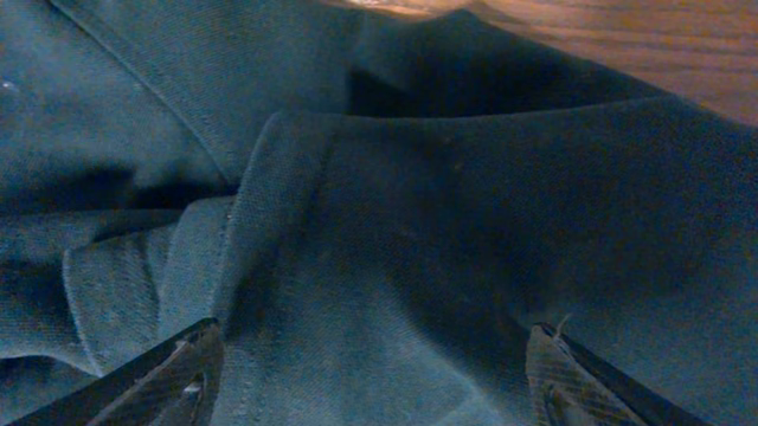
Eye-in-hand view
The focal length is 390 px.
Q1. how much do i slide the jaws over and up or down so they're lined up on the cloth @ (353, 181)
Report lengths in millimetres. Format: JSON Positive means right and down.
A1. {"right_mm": -6, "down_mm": -32}

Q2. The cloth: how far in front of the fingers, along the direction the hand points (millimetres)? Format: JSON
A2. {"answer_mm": 34}

